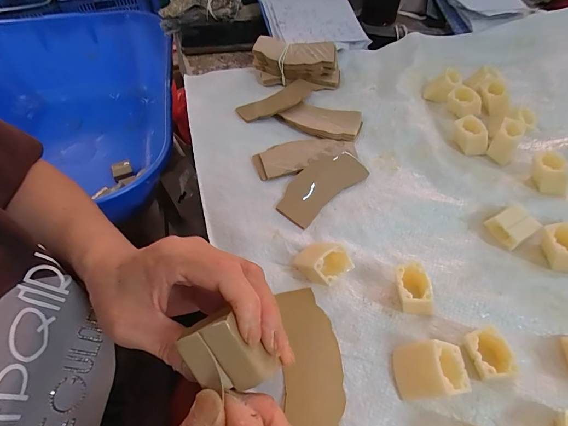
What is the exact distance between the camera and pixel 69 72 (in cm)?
84.4

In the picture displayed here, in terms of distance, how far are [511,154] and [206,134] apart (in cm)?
37.0

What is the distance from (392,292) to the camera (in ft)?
0.968

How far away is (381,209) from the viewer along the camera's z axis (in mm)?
342

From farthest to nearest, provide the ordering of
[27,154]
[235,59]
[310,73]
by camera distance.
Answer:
[235,59], [310,73], [27,154]

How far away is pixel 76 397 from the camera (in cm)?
22.6

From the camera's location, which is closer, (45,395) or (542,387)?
(45,395)

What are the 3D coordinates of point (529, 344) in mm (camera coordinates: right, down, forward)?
(204, 109, 271)

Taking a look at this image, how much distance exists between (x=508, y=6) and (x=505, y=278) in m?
0.534

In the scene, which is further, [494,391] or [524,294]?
[524,294]

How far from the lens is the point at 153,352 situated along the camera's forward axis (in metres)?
0.183

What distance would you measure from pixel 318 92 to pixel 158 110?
1.809 feet

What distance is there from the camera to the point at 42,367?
0.209m

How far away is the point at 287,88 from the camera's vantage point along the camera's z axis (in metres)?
0.462

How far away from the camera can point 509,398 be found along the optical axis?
0.802ft

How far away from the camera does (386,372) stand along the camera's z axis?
0.844ft

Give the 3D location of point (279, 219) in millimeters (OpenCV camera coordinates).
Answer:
(-4, 7, 338)

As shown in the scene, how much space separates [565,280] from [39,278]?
43.3cm

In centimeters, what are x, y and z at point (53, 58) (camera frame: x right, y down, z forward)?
(-59.0, -39.4, 83.2)

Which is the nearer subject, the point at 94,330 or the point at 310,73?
the point at 94,330

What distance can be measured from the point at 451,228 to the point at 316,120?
20.6cm

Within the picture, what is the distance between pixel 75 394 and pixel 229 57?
483mm

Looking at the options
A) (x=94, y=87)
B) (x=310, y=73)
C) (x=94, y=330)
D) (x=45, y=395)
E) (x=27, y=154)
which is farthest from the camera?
(x=94, y=87)
